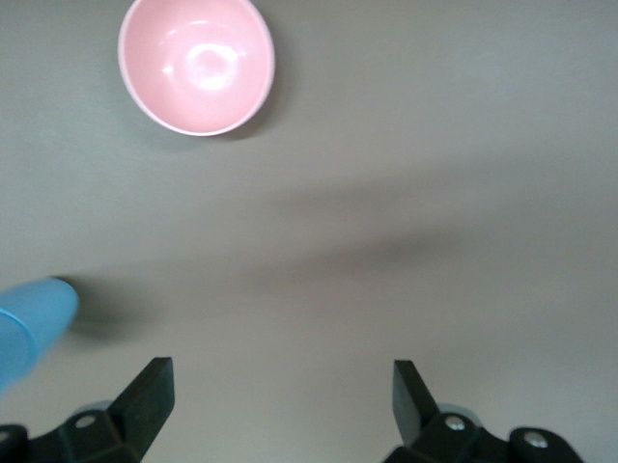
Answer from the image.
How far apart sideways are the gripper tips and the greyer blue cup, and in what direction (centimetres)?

Left by 24.9 cm.

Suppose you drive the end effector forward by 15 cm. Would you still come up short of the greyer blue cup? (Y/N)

Y.

